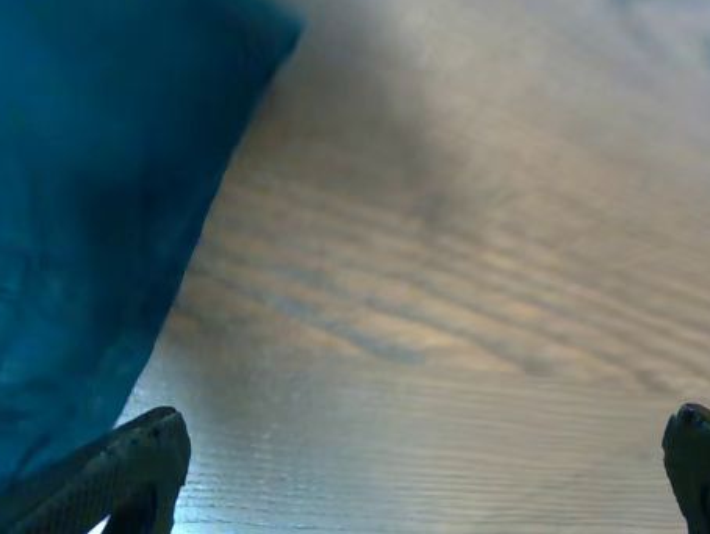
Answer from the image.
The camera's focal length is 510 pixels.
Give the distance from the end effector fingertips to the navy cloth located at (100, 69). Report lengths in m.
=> Approx. 0.159 m.
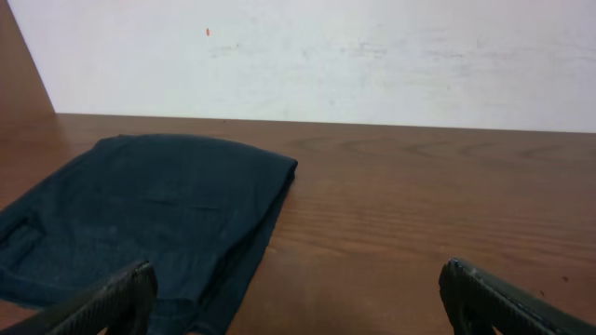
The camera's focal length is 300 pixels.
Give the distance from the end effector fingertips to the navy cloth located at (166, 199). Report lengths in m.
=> Approx. 0.260 m.
